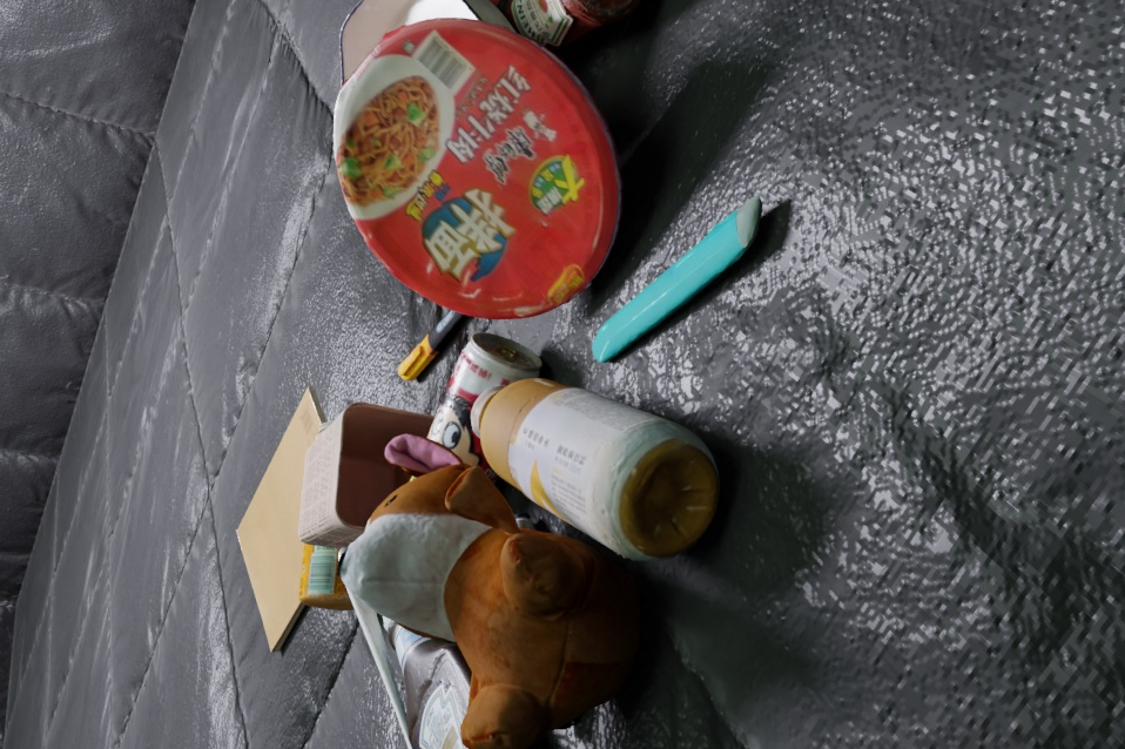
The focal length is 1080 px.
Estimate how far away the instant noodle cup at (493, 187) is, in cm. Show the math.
Edge pixels: (476, 19), (476, 317)
Actual size across the view: about 18.4 cm
Size in pixels = 317 - 19 = 298 px
Distance from the camera = focal length * actual size / size in pixels = 1080 * 18.4 / 298 = 66.7 cm
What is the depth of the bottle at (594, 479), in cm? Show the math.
Edge pixels: (481, 395), (705, 531)
Actual size across the view: about 14.0 cm
Size in pixels = sqrt((705 - 481)^2 + (531 - 395)^2) = 262 px
Distance from the camera = focal length * actual size / size in pixels = 1080 * 14.0 / 262 = 57.7 cm
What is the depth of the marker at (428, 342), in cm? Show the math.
Edge pixels: (460, 313), (401, 379)
Actual size across the view: about 6.8 cm
Size in pixels = sqrt((460 - 401)^2 + (379 - 313)^2) = 89 px
Distance from the camera = focal length * actual size / size in pixels = 1080 * 6.8 / 89 = 82.5 cm
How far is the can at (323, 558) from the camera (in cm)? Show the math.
Edge pixels: (314, 440), (349, 610)
Actual size across the view: about 14.1 cm
Size in pixels = sqrt((349 - 314)^2 + (610 - 440)^2) = 174 px
Distance from the camera = focal length * actual size / size in pixels = 1080 * 14.1 / 174 = 87.5 cm
